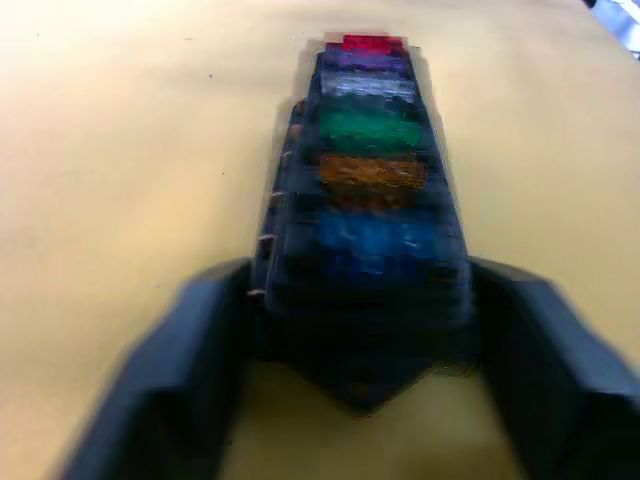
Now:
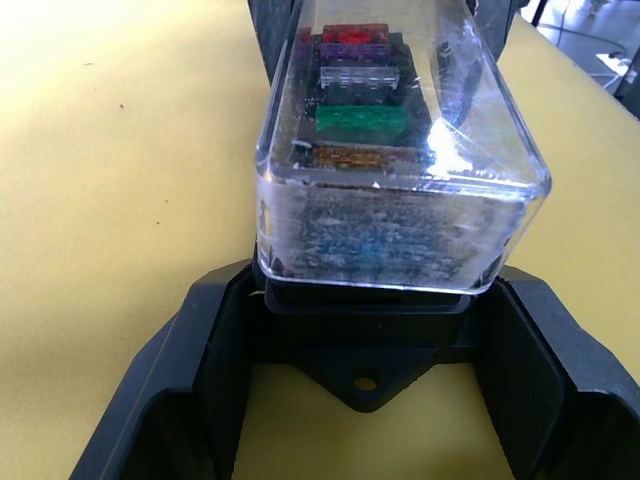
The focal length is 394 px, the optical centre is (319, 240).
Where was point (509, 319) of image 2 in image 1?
on the gripper
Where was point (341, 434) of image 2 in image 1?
moved
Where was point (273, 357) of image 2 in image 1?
on the gripper
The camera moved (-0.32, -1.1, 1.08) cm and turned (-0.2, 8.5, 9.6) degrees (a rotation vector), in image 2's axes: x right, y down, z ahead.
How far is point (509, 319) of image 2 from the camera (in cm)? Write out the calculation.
Same point in image 1: it moves with the camera, so can't triangulate
Depth by eye ~ 7.0 cm
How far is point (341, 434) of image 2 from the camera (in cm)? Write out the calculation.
Same point in image 1: it moved, so can't triangulate
Depth by eye ~ 8.0 cm
